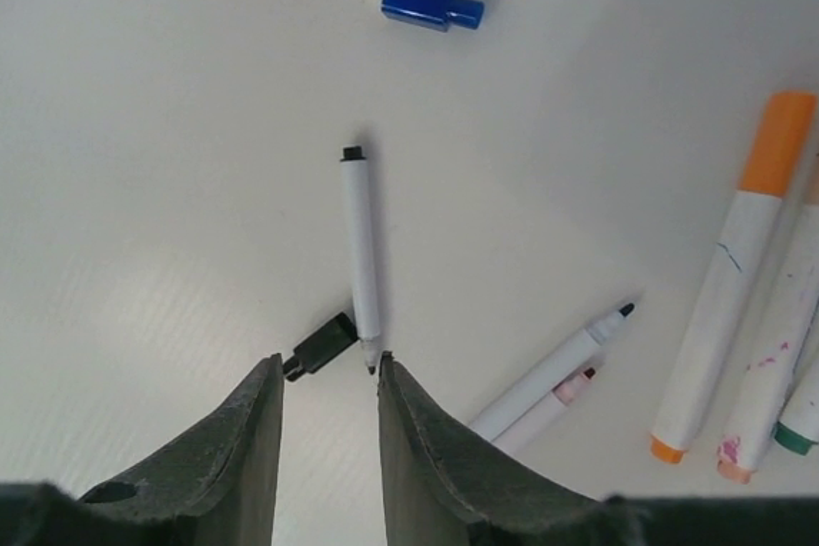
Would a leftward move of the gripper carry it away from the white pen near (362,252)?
yep
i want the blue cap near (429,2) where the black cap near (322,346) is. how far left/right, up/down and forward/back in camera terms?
left 1.4 in, down 4.6 in, forward 1.4 in
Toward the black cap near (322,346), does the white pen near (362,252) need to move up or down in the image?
down
